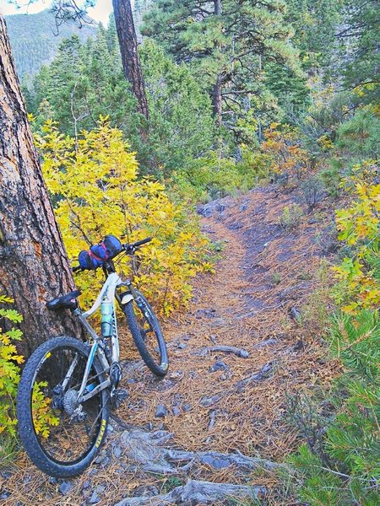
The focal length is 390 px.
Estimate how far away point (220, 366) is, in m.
3.277
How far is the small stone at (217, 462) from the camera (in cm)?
219.9
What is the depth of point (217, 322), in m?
4.270
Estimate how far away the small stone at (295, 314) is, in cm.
364.8
